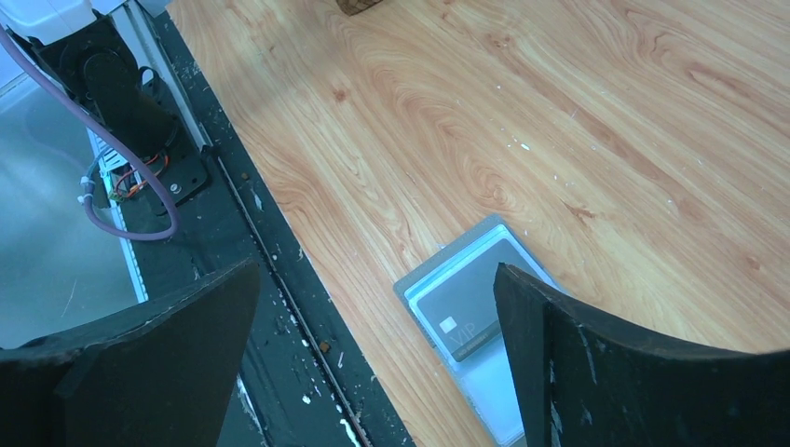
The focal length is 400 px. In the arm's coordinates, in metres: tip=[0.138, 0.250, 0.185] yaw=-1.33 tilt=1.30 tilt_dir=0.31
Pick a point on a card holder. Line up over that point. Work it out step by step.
Card holder: at (498, 396)
Where the gripper would land: (439, 332)
Gap right in the image ≈ 0.039 m
Gap up in the image ≈ -0.043 m
Image right, in the arm's axes = (cos(yaw), sin(yaw)) = (cos(-1.33), sin(-1.33)) = (0.238, -0.971)
Image up, in the arm's axes = (-sin(yaw), cos(yaw)) = (0.971, 0.238)
Move = gap right × image right + gap up × image up = 0.039 × (0.238, -0.971) + (-0.043) × (0.971, 0.238) = (-0.032, -0.048) m
New position = tip + move = (0.138, 0.250) + (-0.032, -0.048) = (0.106, 0.202) m
Length of the move = √((-0.032)² + (-0.048)²) = 0.058 m
Lined up already (within 0.02 m)? 0.058 ≥ 0.02, so no
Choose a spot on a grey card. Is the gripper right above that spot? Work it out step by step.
Grey card: at (463, 317)
Where the gripper would land: (439, 332)
Gap right in the image ≈ 0.019 m
Gap up in the image ≈ 0.011 m
Image right, in the arm's axes = (cos(yaw), sin(yaw)) = (cos(-1.33), sin(-1.33)) = (0.238, -0.971)
Image up, in the arm's axes = (-sin(yaw), cos(yaw)) = (0.971, 0.238)
Move = gap right × image right + gap up × image up = 0.019 × (0.238, -0.971) + 0.011 × (0.971, 0.238) = (0.015, -0.016) m
New position = tip + move = (0.138, 0.250) + (0.015, -0.016) = (0.153, 0.234) m
Length of the move = √(0.015² + (-0.016)²) = 0.022 m
Lined up (within 0.02 m)? 0.022 ≥ 0.02, so no
